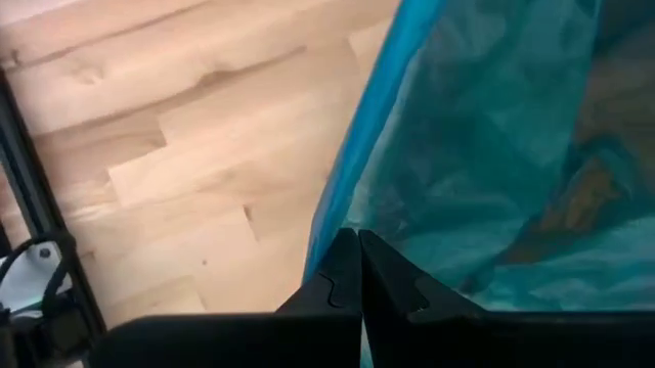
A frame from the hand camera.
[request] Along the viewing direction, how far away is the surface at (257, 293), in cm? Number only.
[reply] 35.1
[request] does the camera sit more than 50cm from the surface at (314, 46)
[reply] No
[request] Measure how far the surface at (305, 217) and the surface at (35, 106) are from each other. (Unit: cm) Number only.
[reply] 30.0
